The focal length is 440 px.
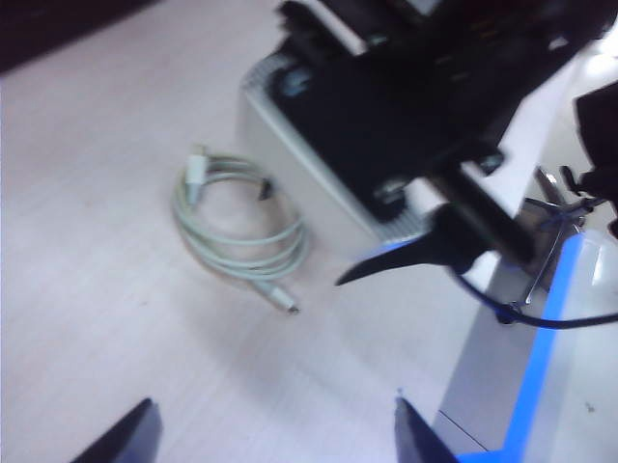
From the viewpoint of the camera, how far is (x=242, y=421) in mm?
226

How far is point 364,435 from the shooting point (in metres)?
0.250

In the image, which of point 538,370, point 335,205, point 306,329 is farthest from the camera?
point 538,370

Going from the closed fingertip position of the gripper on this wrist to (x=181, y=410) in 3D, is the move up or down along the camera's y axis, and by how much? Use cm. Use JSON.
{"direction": "down", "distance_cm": 4.9}

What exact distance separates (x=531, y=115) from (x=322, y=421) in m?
0.374

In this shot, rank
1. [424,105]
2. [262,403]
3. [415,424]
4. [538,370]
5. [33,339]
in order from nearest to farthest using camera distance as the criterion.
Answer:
[415,424], [424,105], [33,339], [262,403], [538,370]

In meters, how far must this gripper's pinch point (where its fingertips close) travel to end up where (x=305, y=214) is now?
0.063

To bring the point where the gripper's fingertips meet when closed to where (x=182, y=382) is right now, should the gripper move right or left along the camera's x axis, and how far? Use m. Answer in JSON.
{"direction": "left", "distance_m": 0.058}

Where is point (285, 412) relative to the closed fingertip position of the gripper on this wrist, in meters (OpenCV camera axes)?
(-0.008, 0.059, 0.141)

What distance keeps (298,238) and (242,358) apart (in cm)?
8.1

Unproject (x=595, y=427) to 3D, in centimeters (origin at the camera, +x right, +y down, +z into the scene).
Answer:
(20.8, 14.6, 32.7)

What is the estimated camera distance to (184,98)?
0.934ft

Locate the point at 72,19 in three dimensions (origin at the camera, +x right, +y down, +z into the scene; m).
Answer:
(-0.142, -0.124, 0.255)

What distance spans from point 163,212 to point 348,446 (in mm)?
167

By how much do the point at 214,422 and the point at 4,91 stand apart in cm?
21.0

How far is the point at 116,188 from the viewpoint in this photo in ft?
0.800

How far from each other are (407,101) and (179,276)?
0.514 ft

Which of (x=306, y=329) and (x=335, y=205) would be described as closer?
(x=335, y=205)

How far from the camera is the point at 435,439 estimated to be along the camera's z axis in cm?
8.2

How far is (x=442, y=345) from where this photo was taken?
0.296m

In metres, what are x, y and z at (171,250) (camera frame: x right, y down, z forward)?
(-0.081, 0.010, 0.244)

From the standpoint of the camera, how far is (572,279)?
1.288 feet

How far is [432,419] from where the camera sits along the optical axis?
27.3 centimetres

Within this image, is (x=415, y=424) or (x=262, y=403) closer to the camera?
(x=415, y=424)

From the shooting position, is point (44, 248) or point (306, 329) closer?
point (44, 248)

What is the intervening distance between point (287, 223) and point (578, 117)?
3.836 ft

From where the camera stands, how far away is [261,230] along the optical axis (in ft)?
0.893
